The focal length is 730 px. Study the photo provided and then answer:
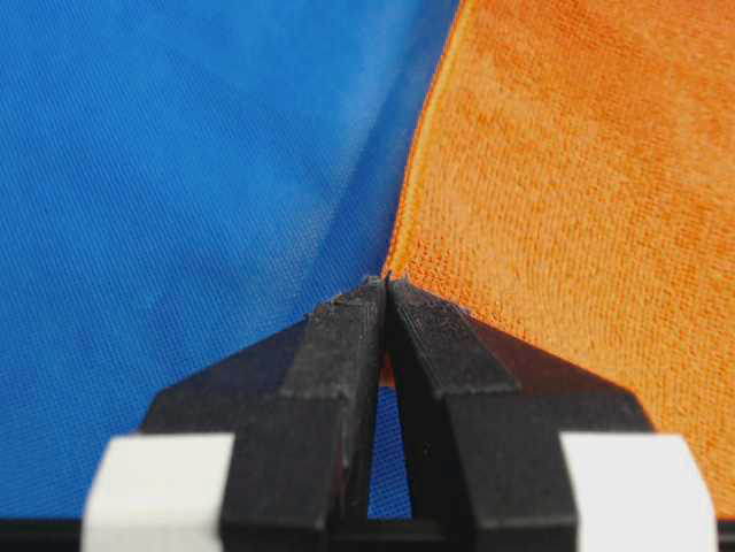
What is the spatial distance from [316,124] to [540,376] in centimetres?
17.0

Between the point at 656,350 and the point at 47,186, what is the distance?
7.47 inches

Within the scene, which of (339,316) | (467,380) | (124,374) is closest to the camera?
(467,380)

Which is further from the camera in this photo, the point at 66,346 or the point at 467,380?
the point at 66,346

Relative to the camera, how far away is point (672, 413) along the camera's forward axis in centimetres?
19.8

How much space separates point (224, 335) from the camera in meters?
0.214

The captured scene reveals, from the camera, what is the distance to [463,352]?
99 millimetres

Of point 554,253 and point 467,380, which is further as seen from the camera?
point 554,253

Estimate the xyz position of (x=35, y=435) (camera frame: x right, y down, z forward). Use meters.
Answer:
(-0.088, 0.045, 0.201)

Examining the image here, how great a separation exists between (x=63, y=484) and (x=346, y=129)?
0.136 metres

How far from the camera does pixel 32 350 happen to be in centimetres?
21.0

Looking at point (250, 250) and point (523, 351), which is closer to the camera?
point (523, 351)

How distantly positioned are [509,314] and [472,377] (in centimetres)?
11.5

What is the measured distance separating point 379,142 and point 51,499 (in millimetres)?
143

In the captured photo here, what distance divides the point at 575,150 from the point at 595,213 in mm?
22

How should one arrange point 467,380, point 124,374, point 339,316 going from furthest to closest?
point 124,374 → point 339,316 → point 467,380

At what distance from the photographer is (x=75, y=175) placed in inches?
9.15

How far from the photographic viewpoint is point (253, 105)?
24.3cm

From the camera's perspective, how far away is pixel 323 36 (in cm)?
25.4

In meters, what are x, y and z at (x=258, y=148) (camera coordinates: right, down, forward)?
(-0.031, -0.040, 0.237)

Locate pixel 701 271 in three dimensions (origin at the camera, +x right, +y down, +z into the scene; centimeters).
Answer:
(10.0, 0.0, 21.1)

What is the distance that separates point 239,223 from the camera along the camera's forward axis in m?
0.227

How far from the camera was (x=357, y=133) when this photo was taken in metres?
0.240
